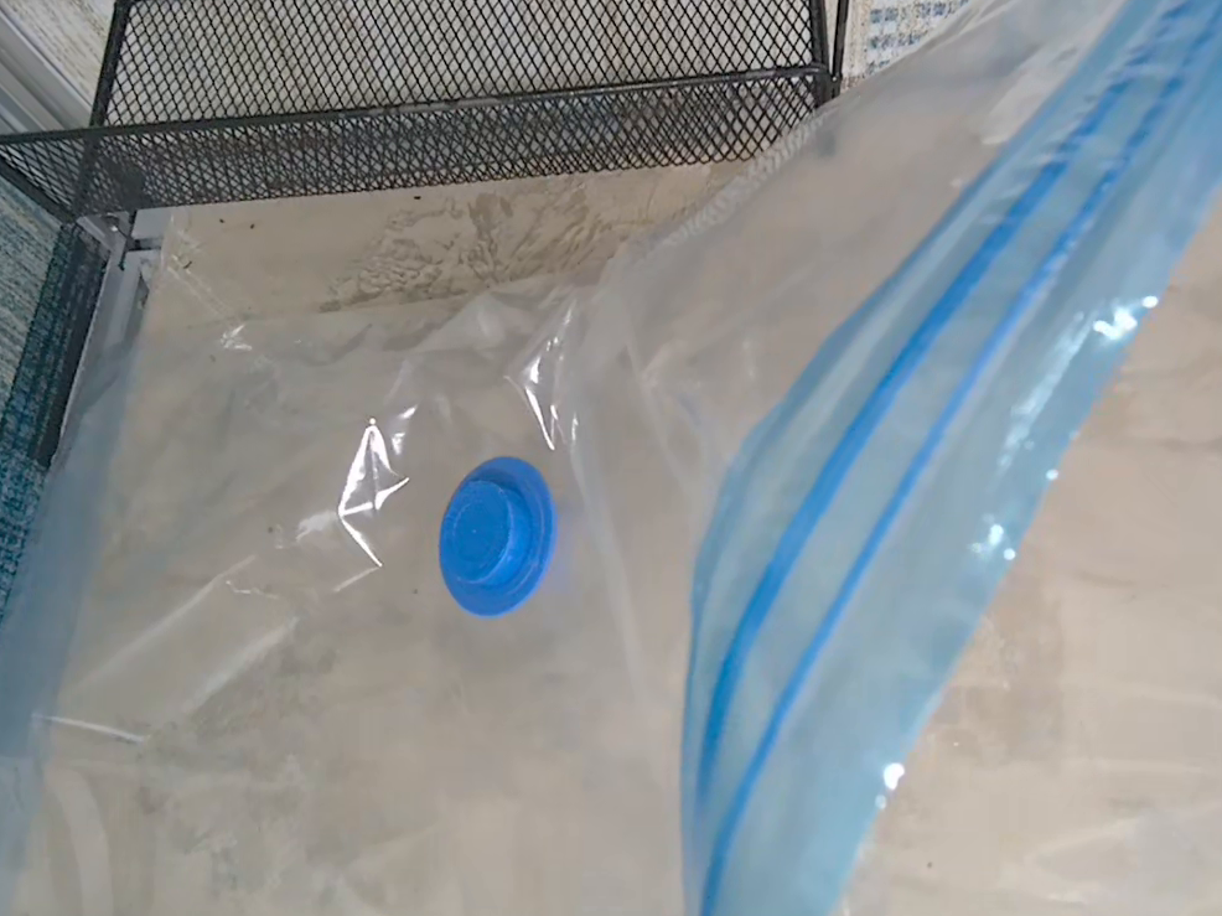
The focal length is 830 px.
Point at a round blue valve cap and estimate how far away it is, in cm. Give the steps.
Pixel: (497, 531)
Edge pixels: (496, 459), (496, 615)
Apparent size = 615 − 459 = 156 px
Actual size ≈ 6.3 cm
Distance from the camera = focal length × actual size ÷ apparent size = 830 × 6.3 ÷ 156 = 33.5 cm
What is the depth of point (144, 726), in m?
0.36
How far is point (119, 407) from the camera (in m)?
0.42
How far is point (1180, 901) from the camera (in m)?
0.29
